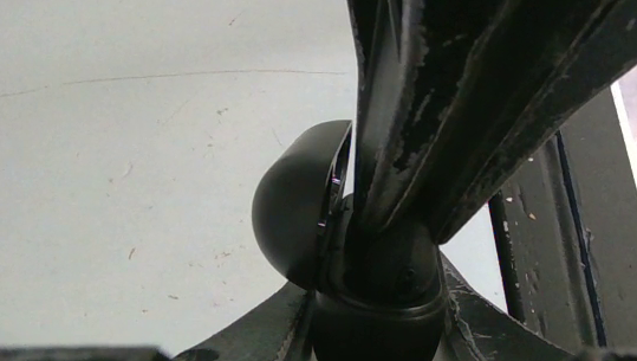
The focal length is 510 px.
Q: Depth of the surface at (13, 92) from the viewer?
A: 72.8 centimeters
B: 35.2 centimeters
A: B
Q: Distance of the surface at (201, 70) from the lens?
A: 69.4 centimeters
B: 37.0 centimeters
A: B
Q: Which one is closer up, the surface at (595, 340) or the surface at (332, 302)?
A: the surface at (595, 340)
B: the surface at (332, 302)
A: B
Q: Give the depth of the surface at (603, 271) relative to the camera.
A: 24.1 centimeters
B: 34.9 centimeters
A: B
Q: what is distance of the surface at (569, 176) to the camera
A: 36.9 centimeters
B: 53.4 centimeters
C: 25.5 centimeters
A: A
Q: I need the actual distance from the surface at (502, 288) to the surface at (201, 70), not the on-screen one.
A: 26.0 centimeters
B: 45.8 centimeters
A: A
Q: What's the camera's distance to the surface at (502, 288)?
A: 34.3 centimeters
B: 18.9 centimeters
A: A
